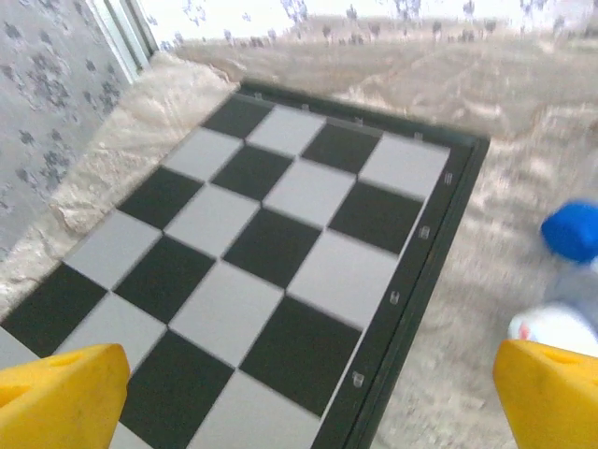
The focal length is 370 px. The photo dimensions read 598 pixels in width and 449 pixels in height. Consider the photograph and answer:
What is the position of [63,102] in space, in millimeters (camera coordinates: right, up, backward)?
(-237, 121, -358)

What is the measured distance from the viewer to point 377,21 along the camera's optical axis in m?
0.384

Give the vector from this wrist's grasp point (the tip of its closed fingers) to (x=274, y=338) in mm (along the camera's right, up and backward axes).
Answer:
(-14, -14, -66)

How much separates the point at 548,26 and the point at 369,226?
33.2 centimetres

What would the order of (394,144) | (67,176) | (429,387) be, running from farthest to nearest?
(67,176) > (394,144) > (429,387)

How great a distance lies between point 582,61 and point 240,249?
13.29 inches

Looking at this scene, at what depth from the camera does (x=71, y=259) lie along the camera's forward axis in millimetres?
197

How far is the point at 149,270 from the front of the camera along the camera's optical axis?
187mm

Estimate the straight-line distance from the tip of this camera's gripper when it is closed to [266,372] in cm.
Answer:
6.5

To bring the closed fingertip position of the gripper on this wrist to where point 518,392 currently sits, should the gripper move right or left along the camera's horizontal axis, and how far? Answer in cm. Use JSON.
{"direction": "right", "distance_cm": 4.7}

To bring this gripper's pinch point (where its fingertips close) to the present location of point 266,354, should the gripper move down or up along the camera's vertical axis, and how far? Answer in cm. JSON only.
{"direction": "down", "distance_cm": 2.0}

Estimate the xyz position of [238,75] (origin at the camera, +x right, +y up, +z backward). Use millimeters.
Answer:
(-64, 149, -363)

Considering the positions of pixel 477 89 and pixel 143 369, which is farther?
pixel 477 89

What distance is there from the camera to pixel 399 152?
0.710 feet

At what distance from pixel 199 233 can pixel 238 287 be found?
0.042 m

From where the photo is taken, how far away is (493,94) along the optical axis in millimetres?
300

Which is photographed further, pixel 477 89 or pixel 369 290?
pixel 477 89

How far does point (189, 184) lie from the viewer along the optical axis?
0.220 meters

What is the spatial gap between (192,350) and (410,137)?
16.9 cm

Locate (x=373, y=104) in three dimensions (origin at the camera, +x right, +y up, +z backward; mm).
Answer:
(59, 103, -311)

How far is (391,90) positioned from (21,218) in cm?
34.3

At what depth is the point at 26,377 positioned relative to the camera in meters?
0.073

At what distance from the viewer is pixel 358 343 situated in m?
0.153

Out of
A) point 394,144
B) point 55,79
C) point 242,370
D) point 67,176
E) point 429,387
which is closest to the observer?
point 242,370

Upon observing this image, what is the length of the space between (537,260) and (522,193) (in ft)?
0.169

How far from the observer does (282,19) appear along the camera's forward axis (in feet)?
1.305

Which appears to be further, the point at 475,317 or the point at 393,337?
the point at 475,317
